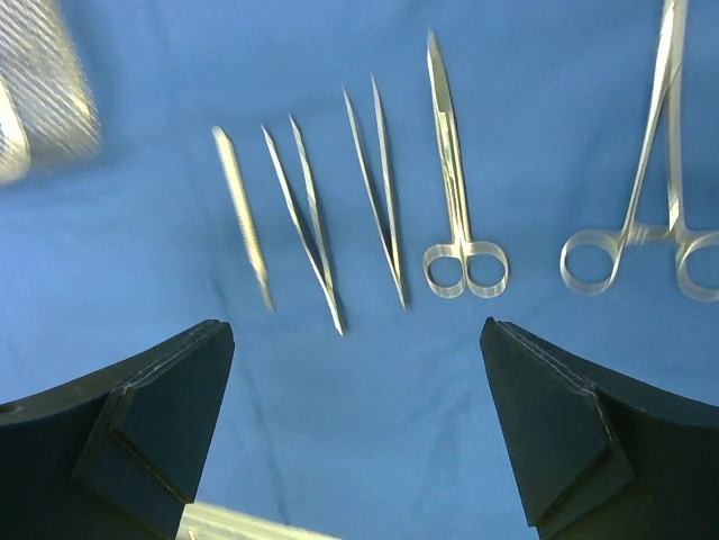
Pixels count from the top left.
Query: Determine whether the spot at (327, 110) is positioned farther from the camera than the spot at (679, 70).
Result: yes
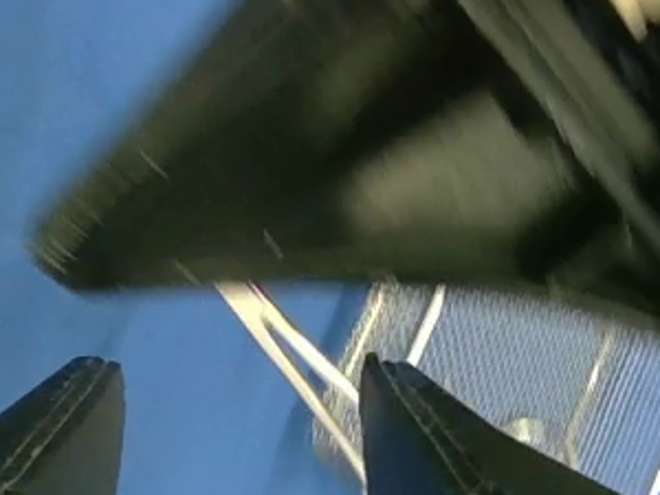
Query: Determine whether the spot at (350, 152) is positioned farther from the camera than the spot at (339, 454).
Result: no
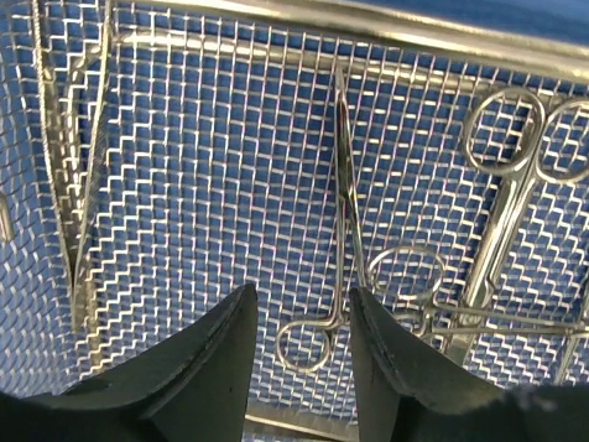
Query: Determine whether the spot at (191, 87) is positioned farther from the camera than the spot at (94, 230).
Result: no
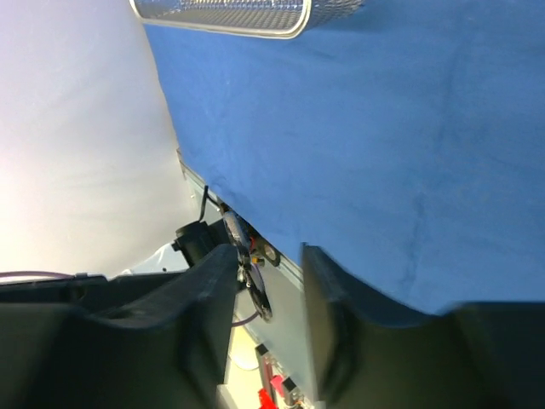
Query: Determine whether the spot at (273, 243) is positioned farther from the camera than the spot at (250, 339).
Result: no
